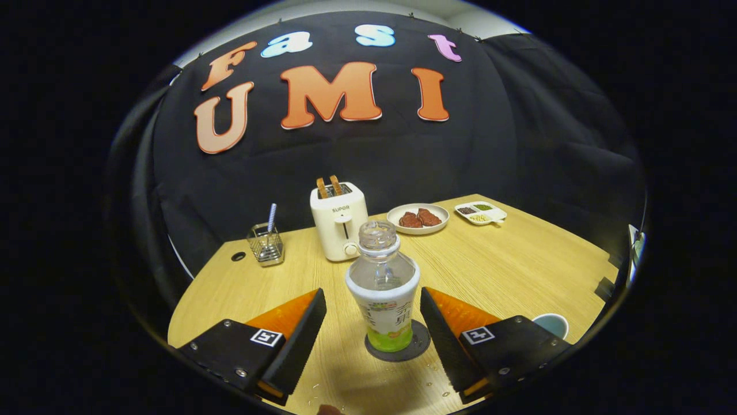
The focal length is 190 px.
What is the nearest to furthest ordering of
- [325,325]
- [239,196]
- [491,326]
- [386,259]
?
[491,326] < [386,259] < [325,325] < [239,196]

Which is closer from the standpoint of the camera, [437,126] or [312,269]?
[312,269]

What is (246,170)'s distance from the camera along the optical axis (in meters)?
0.539

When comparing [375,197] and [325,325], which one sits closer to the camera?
[325,325]

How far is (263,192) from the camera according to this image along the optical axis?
587mm

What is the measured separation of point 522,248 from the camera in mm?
401

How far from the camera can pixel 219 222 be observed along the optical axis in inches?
22.27

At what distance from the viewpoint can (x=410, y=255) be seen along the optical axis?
43.7cm

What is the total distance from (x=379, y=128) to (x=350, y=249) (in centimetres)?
50.6

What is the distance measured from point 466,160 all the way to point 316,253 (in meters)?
0.791

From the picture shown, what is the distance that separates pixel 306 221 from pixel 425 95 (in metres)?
0.766

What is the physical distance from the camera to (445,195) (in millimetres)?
823

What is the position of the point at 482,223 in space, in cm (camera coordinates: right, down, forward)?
(35.2, 3.3, 53.5)

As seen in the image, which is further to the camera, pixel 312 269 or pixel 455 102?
pixel 455 102

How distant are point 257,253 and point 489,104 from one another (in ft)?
4.224

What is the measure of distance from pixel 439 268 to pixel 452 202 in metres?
0.459

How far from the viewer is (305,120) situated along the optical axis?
0.539 m

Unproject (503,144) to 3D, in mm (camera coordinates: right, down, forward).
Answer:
(759, -472, 833)

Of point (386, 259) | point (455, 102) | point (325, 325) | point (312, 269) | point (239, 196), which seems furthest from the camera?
point (455, 102)

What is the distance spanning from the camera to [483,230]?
51.2 centimetres

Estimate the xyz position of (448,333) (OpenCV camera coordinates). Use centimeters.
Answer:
(4.1, 7.4, 7.8)

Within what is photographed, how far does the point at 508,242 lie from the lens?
0.436 meters

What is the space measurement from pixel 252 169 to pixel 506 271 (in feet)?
2.710
